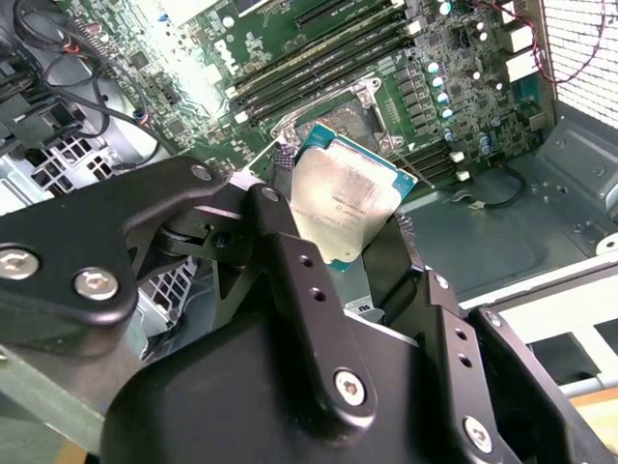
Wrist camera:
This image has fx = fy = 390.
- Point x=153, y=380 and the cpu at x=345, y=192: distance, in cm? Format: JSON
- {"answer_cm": 10.1}
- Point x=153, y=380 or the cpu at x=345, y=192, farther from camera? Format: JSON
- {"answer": "cpu at x=345, y=192"}
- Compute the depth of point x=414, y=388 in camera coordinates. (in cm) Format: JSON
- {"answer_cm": 7.9}
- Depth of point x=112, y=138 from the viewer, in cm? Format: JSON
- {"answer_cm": 35.5}
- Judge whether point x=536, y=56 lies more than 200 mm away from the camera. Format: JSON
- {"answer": true}
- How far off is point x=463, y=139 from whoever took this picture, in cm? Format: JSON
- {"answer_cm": 33.9}
